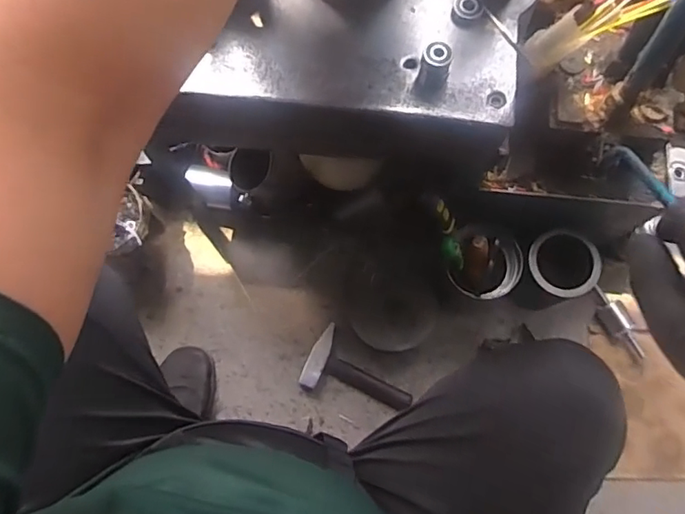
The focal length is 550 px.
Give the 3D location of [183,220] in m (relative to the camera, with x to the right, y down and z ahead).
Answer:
(-0.296, -0.067, 1.020)

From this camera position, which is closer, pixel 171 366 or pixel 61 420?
pixel 61 420

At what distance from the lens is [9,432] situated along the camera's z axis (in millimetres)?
207

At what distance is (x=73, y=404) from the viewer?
19.90 inches

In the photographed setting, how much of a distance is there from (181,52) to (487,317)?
81.4cm

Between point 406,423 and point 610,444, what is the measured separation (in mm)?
200

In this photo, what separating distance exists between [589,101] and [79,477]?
2.353 ft

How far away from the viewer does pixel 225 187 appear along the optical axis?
93.2 cm

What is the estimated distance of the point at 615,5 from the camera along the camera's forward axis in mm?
608

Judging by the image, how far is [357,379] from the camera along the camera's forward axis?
953 mm

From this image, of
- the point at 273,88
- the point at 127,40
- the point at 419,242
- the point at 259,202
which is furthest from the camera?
the point at 259,202

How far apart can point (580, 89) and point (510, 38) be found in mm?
145

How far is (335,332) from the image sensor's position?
95.3 centimetres

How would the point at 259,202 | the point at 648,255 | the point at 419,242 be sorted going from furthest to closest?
the point at 259,202
the point at 419,242
the point at 648,255

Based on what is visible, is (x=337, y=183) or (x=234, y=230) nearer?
(x=337, y=183)

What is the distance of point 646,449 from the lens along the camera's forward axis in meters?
0.935

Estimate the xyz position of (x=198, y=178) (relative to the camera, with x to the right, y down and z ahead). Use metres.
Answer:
(-0.246, -0.135, 0.936)

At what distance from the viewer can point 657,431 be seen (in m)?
0.942

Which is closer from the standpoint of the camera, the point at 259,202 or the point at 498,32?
the point at 498,32

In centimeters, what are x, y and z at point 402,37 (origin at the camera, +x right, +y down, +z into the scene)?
(6.8, -24.9, 62.0)

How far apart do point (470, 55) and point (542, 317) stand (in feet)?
1.835

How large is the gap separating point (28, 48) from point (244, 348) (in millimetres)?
809

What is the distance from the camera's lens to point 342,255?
94.7 centimetres
